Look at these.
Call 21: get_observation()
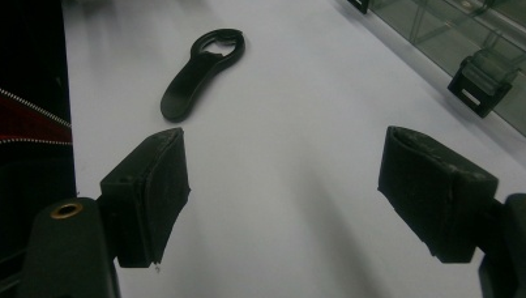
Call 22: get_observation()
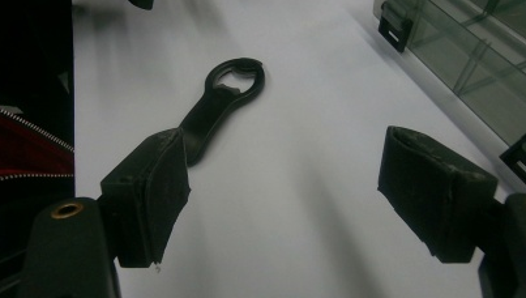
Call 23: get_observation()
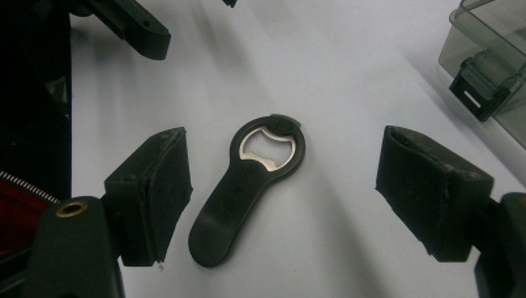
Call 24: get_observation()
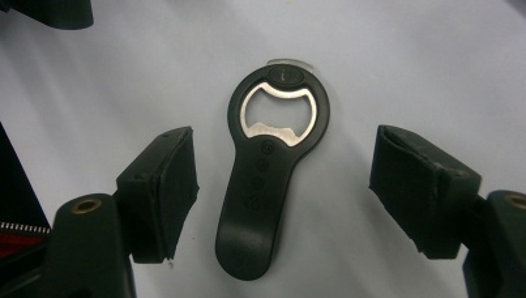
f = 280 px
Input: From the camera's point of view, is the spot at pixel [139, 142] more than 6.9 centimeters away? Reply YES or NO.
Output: YES
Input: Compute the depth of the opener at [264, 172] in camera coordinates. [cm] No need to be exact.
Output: 12
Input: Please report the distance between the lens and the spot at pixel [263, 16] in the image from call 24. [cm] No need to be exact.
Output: 14
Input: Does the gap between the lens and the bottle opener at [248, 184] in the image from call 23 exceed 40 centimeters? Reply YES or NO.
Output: NO
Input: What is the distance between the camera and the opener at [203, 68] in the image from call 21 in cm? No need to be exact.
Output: 22
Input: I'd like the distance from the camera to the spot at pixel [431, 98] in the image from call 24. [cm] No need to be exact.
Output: 12
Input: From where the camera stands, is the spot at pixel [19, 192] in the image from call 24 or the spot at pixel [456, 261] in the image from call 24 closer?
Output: spot at pixel [456, 261] in the image from call 24
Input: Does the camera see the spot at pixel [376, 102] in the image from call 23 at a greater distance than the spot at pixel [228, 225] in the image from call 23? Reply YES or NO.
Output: YES
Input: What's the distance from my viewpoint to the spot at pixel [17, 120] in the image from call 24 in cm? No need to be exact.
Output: 17
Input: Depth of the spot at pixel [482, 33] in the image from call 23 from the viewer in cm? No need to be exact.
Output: 14
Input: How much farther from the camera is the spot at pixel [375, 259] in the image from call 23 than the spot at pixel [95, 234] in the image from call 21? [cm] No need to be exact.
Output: 8
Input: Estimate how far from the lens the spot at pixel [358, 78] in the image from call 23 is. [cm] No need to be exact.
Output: 19
